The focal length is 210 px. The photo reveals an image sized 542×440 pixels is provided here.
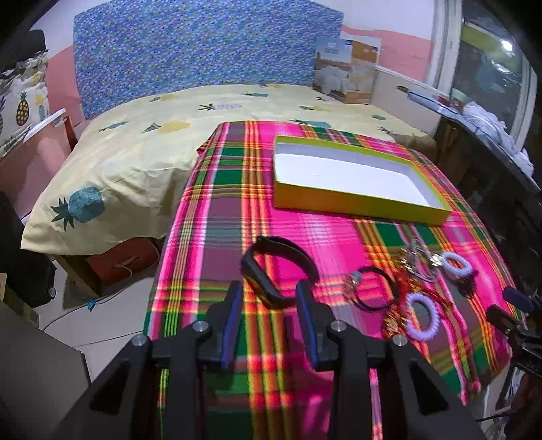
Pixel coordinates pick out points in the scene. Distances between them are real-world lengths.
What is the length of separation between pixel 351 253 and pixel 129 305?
2.419ft

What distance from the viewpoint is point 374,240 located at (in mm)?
217

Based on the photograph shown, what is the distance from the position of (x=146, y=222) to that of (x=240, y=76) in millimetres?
1251

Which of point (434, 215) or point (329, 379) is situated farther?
point (434, 215)

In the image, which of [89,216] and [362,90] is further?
[362,90]

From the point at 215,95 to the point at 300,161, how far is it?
39.00 inches

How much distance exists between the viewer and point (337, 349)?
6.8 centimetres

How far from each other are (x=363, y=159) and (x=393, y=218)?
148 millimetres

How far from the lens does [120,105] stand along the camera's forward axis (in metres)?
0.851

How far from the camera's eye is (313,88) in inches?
54.58

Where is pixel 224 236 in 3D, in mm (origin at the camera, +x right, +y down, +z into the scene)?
(-43, 4, 201)

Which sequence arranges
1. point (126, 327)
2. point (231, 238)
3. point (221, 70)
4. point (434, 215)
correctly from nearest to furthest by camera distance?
1. point (231, 238)
2. point (434, 215)
3. point (126, 327)
4. point (221, 70)

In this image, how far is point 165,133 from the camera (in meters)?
0.554

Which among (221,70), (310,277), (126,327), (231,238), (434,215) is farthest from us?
(221,70)

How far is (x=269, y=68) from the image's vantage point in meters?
1.167

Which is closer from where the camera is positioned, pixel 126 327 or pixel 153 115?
pixel 126 327

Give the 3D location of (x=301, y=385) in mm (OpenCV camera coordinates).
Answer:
(23, 105, 114)

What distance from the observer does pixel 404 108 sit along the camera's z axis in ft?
3.454

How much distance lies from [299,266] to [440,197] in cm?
28.0

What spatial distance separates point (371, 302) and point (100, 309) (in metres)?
0.847

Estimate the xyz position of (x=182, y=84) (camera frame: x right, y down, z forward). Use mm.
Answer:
(-549, -951, 1005)

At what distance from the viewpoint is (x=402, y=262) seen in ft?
0.625

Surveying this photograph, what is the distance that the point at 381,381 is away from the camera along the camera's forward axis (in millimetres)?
57
